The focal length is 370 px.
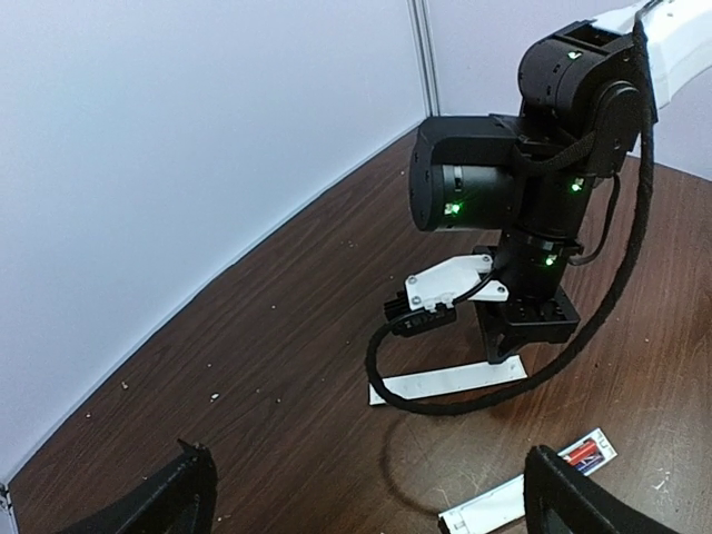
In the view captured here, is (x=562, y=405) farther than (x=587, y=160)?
Yes

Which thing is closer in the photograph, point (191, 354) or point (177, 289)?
point (191, 354)

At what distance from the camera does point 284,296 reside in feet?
1.58

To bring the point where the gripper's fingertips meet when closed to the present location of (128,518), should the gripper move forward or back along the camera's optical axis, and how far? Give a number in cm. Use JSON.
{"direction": "back", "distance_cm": 4.0}

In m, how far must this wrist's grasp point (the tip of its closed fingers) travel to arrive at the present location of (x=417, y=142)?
0.18

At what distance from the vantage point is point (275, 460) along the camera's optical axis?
319 millimetres

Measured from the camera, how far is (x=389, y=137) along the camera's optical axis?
78.0 cm

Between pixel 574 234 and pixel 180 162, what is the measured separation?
482 millimetres

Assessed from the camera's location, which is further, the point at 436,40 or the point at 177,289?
the point at 436,40

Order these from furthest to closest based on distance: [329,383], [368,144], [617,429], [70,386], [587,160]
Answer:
[368,144], [70,386], [329,383], [617,429], [587,160]

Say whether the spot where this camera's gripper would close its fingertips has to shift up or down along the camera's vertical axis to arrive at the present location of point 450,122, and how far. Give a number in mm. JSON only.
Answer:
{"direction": "up", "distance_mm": 145}

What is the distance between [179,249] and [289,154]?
9.57 inches

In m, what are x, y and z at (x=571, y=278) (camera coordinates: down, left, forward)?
(0.001, -0.244, 0.399)

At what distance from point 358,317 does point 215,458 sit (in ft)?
0.73

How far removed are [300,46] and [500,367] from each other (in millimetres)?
568

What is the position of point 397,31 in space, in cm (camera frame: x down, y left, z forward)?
(-53.7, -7.0, 69.5)

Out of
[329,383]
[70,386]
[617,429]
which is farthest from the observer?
[70,386]

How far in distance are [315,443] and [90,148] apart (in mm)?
429

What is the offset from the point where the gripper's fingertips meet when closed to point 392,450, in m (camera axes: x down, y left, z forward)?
(0.099, -0.022, 0.214)

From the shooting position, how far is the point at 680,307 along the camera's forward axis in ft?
1.08

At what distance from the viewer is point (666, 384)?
27.6cm

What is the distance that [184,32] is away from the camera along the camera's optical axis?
15.40 inches

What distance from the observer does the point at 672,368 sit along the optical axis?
284 mm

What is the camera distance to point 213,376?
40.7cm

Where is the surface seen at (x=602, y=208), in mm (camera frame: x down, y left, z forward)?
(-104, -353, 476)

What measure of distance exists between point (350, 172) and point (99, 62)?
47.5 cm

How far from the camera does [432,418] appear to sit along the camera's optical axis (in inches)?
12.63
